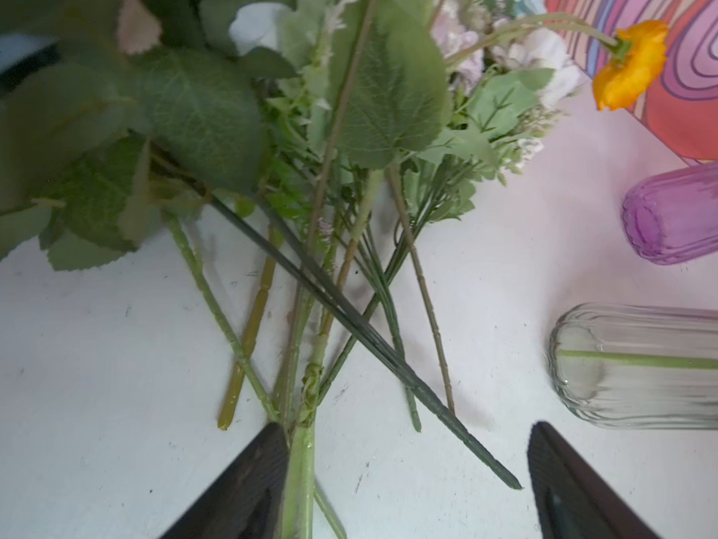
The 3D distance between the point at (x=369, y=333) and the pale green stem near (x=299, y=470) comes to 8.5 cm.
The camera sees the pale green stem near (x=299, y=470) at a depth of 20.3 cm.
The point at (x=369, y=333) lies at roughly 18.2 cm from the camera.
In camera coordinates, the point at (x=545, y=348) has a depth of 30.6 cm.
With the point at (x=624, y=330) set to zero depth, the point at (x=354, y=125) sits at -8.1 cm.
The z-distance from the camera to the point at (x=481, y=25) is 20.4 cm.
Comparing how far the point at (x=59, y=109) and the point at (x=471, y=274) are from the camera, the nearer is the point at (x=59, y=109).
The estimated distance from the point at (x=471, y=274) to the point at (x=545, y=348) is 10.3 cm.
